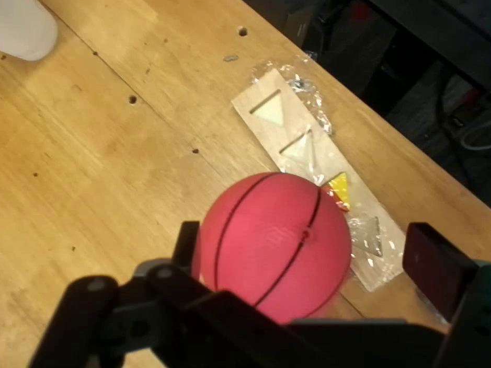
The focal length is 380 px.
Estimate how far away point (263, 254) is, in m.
0.248
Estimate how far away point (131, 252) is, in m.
0.388
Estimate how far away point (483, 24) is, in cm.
44.7
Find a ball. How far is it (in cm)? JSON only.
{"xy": [276, 242], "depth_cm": 24.7}
